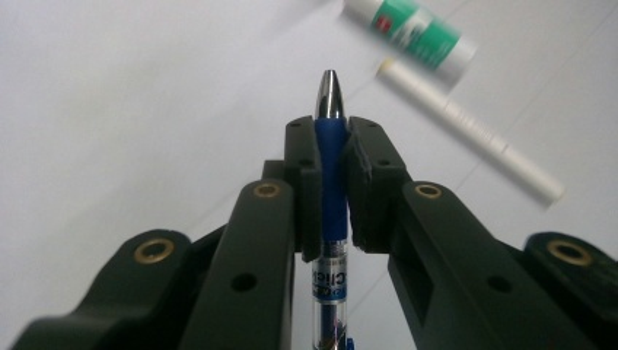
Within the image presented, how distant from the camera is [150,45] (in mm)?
200

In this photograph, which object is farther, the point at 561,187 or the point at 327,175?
the point at 561,187

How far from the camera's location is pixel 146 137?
182mm

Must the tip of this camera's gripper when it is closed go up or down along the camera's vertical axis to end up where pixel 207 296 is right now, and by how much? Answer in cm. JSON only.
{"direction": "down", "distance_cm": 2.4}

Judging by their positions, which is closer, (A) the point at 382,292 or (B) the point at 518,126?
(A) the point at 382,292

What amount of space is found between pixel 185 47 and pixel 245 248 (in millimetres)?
185

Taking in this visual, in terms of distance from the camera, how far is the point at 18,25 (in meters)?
0.189

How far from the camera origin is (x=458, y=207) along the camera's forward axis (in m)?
0.074

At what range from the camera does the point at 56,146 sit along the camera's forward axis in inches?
6.77

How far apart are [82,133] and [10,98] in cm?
4.4

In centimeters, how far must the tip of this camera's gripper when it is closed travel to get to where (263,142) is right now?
9.2

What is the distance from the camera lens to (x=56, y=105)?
0.179 metres

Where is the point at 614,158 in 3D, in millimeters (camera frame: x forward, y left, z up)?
(234, -227, 13)

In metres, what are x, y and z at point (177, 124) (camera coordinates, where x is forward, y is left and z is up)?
(0.187, 0.078, 0.030)

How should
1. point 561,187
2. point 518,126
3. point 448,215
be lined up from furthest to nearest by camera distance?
point 518,126
point 561,187
point 448,215

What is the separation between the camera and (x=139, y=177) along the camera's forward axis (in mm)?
175

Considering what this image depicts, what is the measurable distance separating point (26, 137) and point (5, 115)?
18mm

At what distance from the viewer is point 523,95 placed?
238mm

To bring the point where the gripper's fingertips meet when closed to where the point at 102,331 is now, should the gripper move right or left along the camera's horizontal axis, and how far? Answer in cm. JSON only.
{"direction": "left", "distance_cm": 3.2}

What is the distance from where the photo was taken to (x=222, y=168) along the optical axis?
184 mm

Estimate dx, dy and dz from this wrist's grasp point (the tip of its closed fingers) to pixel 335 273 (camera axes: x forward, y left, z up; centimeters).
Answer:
(0.5, -0.5, -4.0)

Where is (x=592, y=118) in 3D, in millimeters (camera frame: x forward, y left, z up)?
(242, -218, 44)

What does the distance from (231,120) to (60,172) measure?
9.5cm

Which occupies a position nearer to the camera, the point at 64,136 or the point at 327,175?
the point at 327,175

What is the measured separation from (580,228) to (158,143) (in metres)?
0.276

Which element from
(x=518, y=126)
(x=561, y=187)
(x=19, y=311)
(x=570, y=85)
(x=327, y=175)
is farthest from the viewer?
(x=570, y=85)

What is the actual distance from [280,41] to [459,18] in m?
0.148
